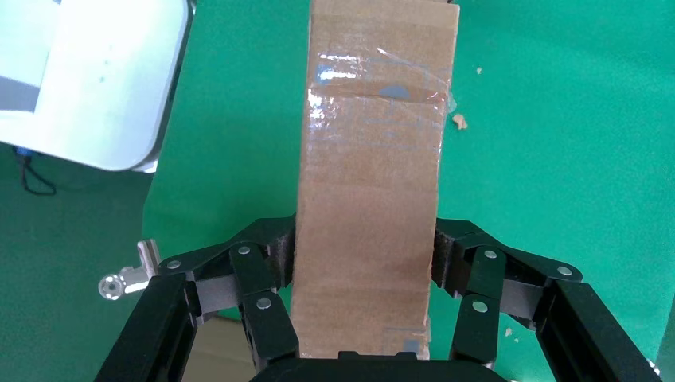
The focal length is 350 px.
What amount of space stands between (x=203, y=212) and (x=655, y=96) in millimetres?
522

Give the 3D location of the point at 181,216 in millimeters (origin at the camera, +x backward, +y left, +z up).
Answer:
(-404, 185, -26)

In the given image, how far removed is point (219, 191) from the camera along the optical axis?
1.321 feet

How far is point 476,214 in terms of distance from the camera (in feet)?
1.281

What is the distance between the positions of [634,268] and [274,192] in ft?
1.355

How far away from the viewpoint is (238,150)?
40.2 cm

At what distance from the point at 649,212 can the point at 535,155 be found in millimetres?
140

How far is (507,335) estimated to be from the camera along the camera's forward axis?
388 millimetres

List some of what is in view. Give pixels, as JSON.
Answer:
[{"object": "cardboard box", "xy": [374, 159]}]

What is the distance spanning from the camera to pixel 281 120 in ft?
1.309

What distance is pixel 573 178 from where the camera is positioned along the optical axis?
383 mm

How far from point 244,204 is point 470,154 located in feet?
0.863

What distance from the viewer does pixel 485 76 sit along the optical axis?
0.387 meters

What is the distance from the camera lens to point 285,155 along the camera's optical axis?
400 millimetres

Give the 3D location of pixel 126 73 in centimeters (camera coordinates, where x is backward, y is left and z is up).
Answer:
(-41.8, 26.0, 14.8)
